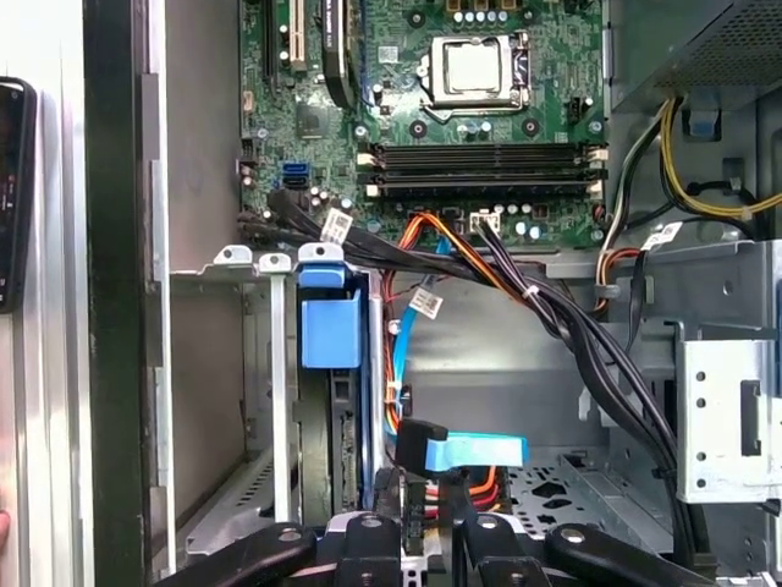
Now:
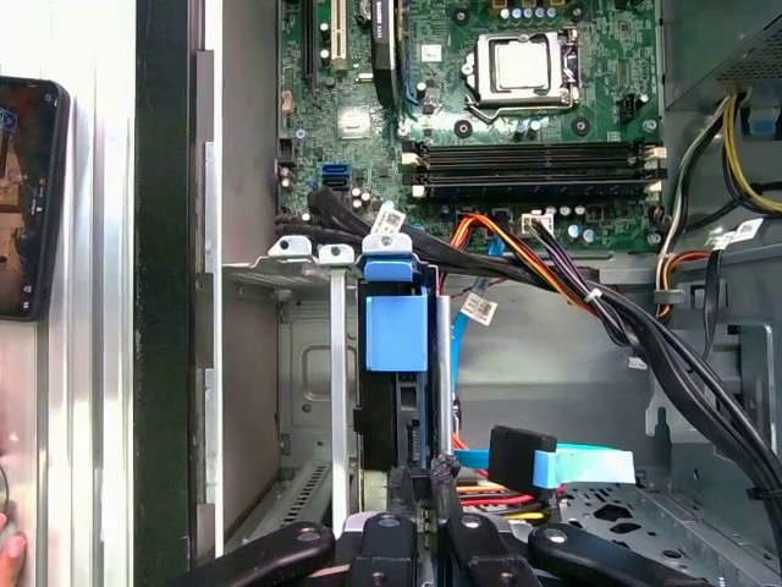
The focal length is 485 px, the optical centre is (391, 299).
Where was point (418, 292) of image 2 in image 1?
[352, 296]
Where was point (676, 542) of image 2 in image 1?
[598, 516]
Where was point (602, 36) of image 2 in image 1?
[552, 39]
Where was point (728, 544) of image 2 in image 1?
[643, 517]
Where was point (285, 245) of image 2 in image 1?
[228, 254]
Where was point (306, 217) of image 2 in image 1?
[267, 214]
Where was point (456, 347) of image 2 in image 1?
[404, 340]
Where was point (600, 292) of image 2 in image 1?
[537, 289]
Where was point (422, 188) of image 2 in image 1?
[375, 188]
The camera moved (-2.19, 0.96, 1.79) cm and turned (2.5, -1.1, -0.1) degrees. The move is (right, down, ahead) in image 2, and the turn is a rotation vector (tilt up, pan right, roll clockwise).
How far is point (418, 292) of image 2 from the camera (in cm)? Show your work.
In image 1: (352, 296)
Lens distortion: small
With the camera's turn undone = (352, 296) rotated by (-2.5, 1.1, 0.1) degrees = (361, 317)
Disparity in x = 361 - 418 = -57 px
Pixels from centre = 361 - 391 = -30 px
Depth = (focal length · move right - pixels from centre · move ahead) / disparity = (485 · (-2.19) - (-30) · 1.79) / (-57) = (-1062.15 - (-53.7)) / (-57) = -1008.45 / (-57) = 17.7 cm
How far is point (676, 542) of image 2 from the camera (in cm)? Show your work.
In image 1: (598, 516)
Lens distortion: small
With the camera's turn undone = (598, 516) rotated by (-2.5, 1.1, 0.1) degrees = (613, 544)
Disparity in x = 613 - 676 = -63 px
Pixels from centre = 613 - 391 = 222 px
Depth = (focal length · move right - pixels from centre · move ahead) / disparity = (485 · (-2.19) - 222 · 1.79) / (-63) = (-1062.15 - 397.38) / (-63) = -1459.53 / (-63) = 23.2 cm
